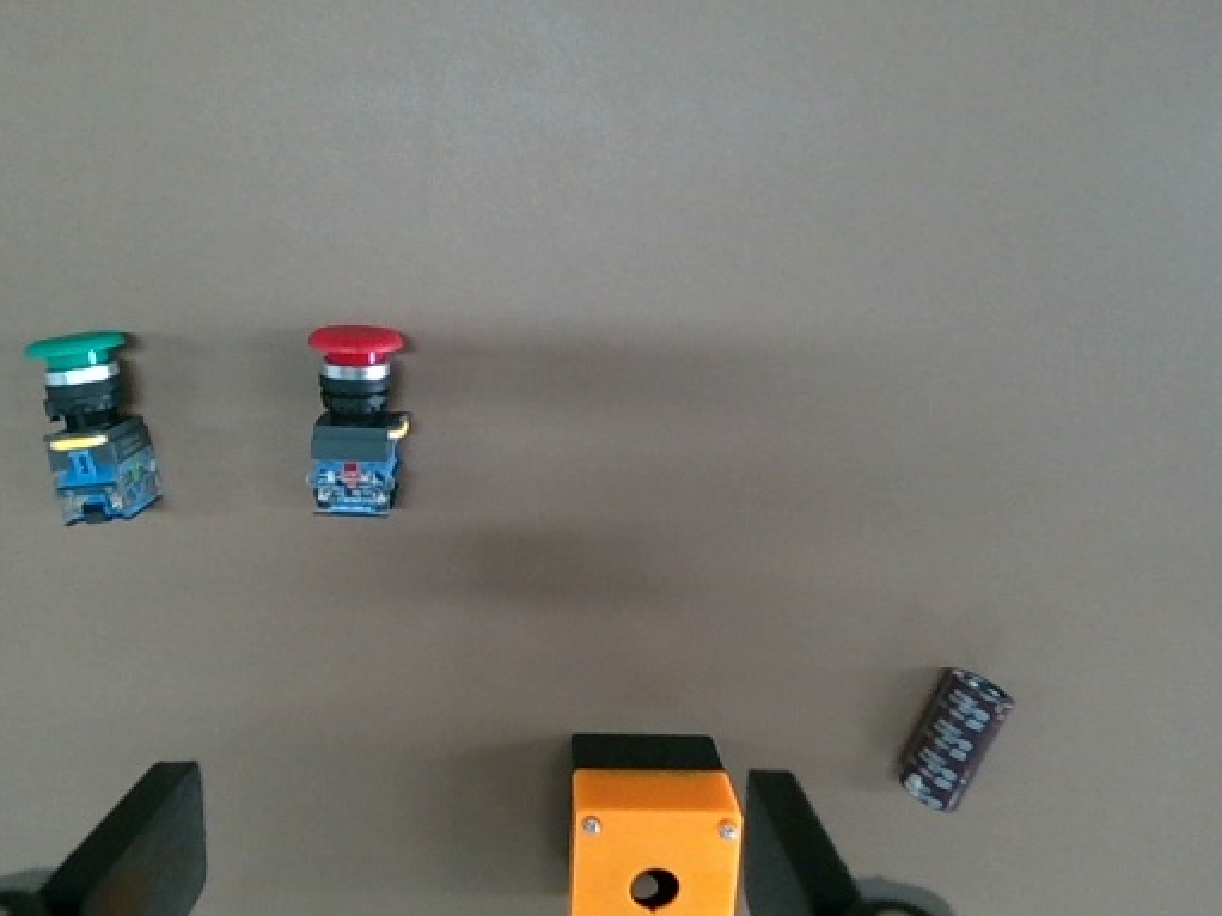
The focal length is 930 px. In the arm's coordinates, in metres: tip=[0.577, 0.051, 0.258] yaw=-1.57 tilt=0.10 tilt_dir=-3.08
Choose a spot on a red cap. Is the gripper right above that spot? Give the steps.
Red cap: at (355, 345)
Spot straight below the gripper: (510, 466)
Offset right in the image ≈ -0.061 m
Offset up in the image ≈ 0.058 m
Image right, in the arm's axes = (cos(yaw), sin(yaw)) = (cos(-1.57), sin(-1.57)) = (0.001, -1.000)
Image up, in the arm's axes = (-sin(yaw), cos(yaw)) = (1.000, 0.001)
Move = offset right × image right + offset up × image up = -0.061 × (0.001, -1.000) + 0.058 × (1.000, 0.001) = (0.058, 0.061) m
New position = tip + move = (0.577, 0.051) + (0.058, 0.061) = (0.635, 0.112) m
Length of the move = √(0.058² + 0.061²) = 0.084 m
Lined up (within 0.02 m)? 0.084 ≥ 0.02, so no
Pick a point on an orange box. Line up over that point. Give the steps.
Orange box: at (651, 833)
Spot straight below the gripper: (510, 466)
Offset right in the image ≈ 0.060 m
Offset up in the image ≈ -0.151 m
Image right, in the arm's axes = (cos(yaw), sin(yaw)) = (cos(-1.57), sin(-1.57)) = (0.001, -1.000)
Image up, in the arm's axes = (-sin(yaw), cos(yaw)) = (1.000, 0.001)
Move = offset right × image right + offset up × image up = 0.060 × (0.001, -1.000) + (-0.151) × (1.000, 0.001) = (-0.151, -0.060) m
New position = tip + move = (0.577, 0.051) + (-0.151, -0.060) = (0.426, -0.009) m
Length of the move = √((-0.151)² + (-0.060)²) = 0.162 m
Lined up already (within 0.02 m)? 0.162 ≥ 0.02, so no
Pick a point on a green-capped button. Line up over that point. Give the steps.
Green-capped button: at (77, 350)
Spot straight below the gripper: (510, 466)
Offset right in the image ≈ -0.174 m
Offset up in the image ≈ 0.057 m
Image right, in the arm's axes = (cos(yaw), sin(yaw)) = (cos(-1.57), sin(-1.57)) = (0.001, -1.000)
Image up, in the arm's axes = (-sin(yaw), cos(yaw)) = (1.000, 0.001)
Move = offset right × image right + offset up × image up = -0.174 × (0.001, -1.000) + 0.057 × (1.000, 0.001) = (0.057, 0.174) m
New position = tip + move = (0.577, 0.051) + (0.057, 0.174) = (0.634, 0.225) m
Length of the move = √(0.057² + 0.174²) = 0.183 m
Lined up already (within 0.02 m)? 0.183 ≥ 0.02, so no
